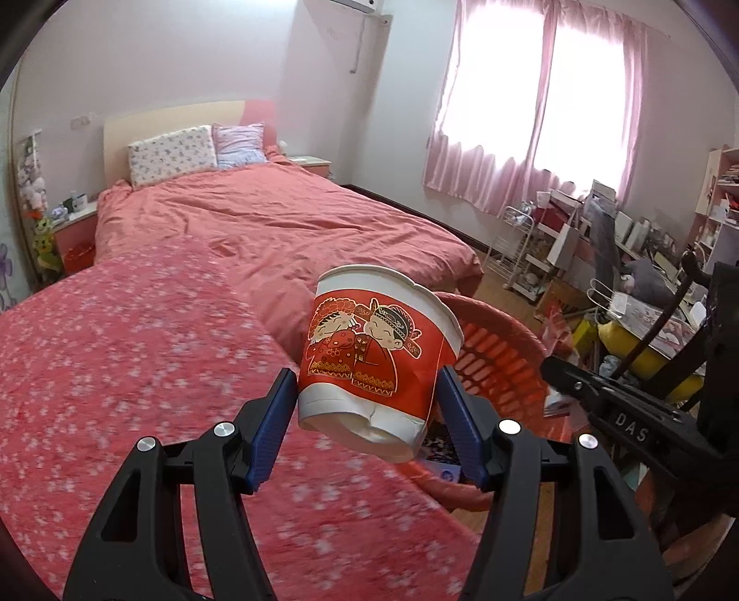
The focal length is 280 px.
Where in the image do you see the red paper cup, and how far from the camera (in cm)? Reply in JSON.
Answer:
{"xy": [379, 355], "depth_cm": 10.5}

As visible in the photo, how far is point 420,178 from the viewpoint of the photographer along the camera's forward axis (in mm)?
2573

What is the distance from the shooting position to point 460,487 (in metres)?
0.18

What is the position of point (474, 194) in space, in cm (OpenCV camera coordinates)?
(91.4, -91.6, 221.3)

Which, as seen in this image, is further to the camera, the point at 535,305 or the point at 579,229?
the point at 535,305

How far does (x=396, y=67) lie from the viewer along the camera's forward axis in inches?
86.77

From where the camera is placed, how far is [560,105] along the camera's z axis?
1.40 meters

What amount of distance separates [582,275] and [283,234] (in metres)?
1.73

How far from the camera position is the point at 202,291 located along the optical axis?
29.8 centimetres

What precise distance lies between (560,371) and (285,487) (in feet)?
0.65

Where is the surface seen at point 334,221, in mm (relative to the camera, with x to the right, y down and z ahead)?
(-141, -336, 1165)

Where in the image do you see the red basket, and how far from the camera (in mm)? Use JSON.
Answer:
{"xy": [503, 355], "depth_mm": 380}

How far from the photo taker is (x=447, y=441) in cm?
41.9

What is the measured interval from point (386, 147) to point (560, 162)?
1.76m

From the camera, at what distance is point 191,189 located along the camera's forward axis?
1.39 m

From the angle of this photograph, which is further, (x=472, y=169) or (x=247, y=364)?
(x=472, y=169)

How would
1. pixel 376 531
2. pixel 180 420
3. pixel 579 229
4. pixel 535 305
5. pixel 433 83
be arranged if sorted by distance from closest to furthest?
1. pixel 376 531
2. pixel 180 420
3. pixel 579 229
4. pixel 535 305
5. pixel 433 83

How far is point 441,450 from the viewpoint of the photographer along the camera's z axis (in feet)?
1.32

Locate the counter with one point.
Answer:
[115,370]

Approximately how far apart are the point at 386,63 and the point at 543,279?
8.692ft
